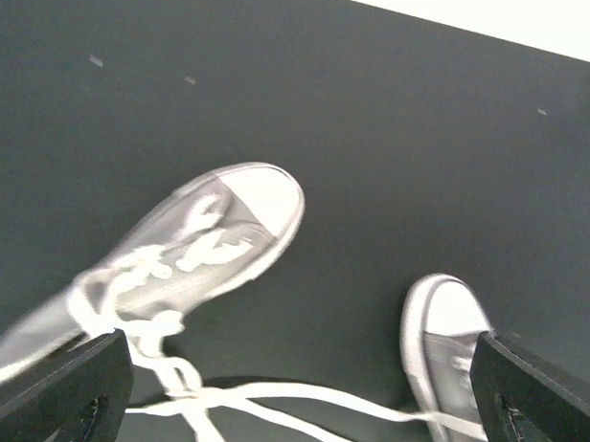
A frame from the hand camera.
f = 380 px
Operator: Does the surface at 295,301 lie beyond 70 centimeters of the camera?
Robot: no
